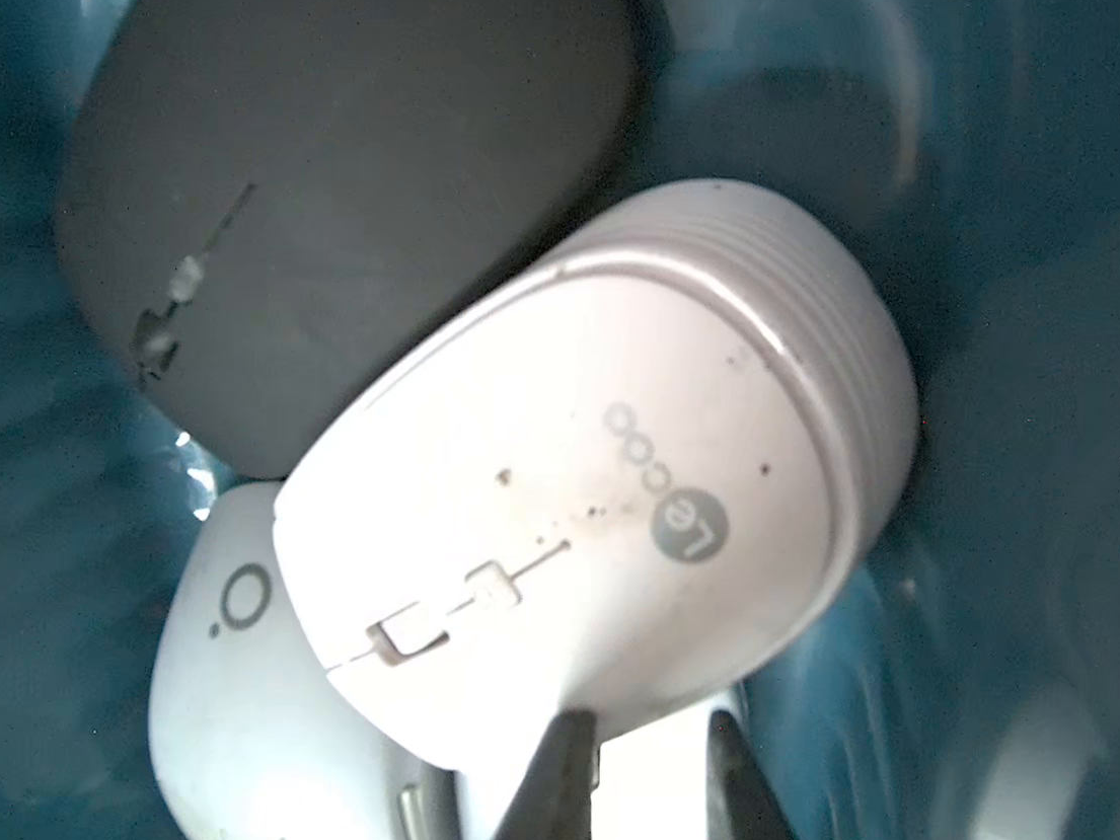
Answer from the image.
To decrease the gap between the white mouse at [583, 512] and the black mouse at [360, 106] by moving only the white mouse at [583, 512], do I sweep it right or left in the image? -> Left.
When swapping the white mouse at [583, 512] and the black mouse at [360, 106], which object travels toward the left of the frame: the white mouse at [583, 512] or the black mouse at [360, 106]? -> The white mouse.
